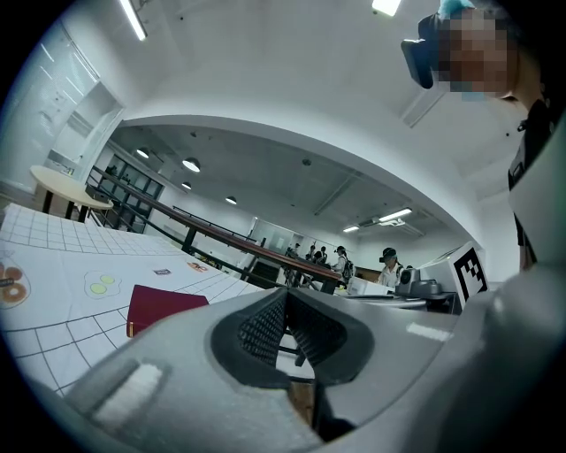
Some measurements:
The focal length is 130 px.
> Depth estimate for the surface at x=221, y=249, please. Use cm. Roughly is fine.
Approx. 541 centimeters.
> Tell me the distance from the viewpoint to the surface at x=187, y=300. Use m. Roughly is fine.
Approx. 0.30 meters.
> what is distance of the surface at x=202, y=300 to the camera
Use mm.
Approx. 345 millimeters.
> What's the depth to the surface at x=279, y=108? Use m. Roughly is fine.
Approx. 1.26 meters.
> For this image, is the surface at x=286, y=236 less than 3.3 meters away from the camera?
Nope.
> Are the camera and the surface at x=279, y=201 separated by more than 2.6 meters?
Yep.
